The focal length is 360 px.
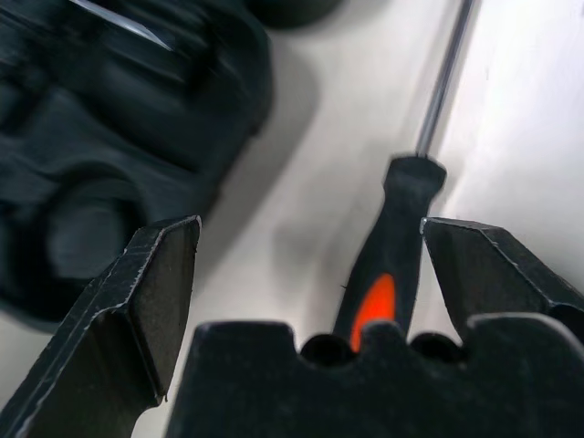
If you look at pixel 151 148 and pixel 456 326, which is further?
pixel 151 148

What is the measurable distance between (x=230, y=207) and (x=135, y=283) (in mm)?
88

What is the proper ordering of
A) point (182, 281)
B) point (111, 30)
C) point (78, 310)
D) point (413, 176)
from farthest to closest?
point (111, 30), point (413, 176), point (182, 281), point (78, 310)

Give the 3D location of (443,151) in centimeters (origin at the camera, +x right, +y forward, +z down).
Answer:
(6.1, 14.5, -2.6)

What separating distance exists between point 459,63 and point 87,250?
16.7 cm

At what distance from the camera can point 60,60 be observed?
0.515 ft

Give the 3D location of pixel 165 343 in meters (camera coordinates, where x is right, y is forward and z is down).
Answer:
(-0.024, 0.071, 0.025)

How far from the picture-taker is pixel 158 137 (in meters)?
0.15

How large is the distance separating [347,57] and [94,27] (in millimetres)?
111

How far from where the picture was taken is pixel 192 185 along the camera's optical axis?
137 millimetres

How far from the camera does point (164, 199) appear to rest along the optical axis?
137 millimetres

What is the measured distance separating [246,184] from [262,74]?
0.04 meters

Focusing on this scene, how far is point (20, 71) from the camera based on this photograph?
15.9cm

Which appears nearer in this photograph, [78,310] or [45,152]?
[78,310]

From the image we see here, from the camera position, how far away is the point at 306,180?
0.15 metres

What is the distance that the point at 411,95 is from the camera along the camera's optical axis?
0.484 feet

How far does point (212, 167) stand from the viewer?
0.14 meters

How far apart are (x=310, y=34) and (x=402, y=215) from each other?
0.299 ft

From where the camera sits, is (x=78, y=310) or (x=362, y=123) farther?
(x=362, y=123)

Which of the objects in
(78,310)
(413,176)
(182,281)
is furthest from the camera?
(413,176)

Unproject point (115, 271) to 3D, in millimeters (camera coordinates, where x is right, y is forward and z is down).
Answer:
(-31, 64, 10)

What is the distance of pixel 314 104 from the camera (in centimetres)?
15.2
